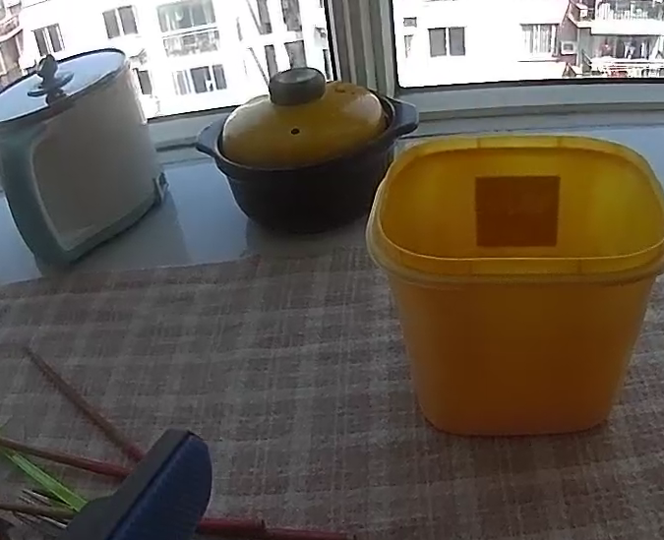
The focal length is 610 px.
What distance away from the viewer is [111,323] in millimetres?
475

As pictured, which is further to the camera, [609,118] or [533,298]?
[609,118]

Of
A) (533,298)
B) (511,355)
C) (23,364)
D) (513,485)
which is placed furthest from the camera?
(23,364)

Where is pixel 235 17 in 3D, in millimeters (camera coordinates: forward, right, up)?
(638, -118, 281)

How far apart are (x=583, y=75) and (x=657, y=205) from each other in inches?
17.83

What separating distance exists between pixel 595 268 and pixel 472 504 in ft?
0.50

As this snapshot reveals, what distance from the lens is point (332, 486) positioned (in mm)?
331

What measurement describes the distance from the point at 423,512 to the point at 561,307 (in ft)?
0.46

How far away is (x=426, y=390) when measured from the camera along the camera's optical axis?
325mm

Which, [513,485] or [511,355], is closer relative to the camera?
[511,355]

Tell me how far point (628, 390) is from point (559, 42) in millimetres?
448

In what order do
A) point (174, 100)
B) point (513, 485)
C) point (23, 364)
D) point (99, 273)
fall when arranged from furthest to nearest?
1. point (174, 100)
2. point (99, 273)
3. point (23, 364)
4. point (513, 485)

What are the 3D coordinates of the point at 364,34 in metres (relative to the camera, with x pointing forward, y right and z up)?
(0.597, 0.027, 0.244)

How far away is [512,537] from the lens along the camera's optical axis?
0.28 meters

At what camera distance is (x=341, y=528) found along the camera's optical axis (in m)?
0.31

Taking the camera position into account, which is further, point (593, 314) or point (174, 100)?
point (174, 100)

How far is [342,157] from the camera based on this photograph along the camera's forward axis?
18.54 inches

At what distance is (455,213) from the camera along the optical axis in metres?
0.35

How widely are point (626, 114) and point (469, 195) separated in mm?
400

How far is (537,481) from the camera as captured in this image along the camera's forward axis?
1.006 ft

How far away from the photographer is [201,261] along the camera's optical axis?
0.52 m

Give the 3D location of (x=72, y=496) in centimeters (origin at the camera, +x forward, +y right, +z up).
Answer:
(33.4, -16.7, -13.7)

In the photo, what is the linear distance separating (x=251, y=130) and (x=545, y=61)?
364mm
